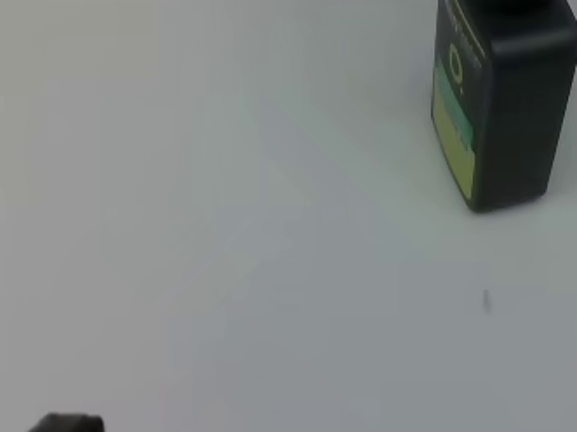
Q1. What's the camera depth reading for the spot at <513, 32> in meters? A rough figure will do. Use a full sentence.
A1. From the look of it, the spot at <513, 32> is 0.34 m from the camera.

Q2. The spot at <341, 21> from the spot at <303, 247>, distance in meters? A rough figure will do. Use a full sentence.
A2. Measured point to point, the spot at <341, 21> and the spot at <303, 247> are 0.13 m apart.

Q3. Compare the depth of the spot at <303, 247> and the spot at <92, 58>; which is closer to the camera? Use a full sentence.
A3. Comparing the spot at <303, 247> and the spot at <92, 58>, the smaller distance from the camera belongs to the spot at <303, 247>.

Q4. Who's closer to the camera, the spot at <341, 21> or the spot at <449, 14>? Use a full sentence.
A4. Looking at the spot at <341, 21> and the spot at <449, 14>, what sits nearer the lens is the spot at <449, 14>.

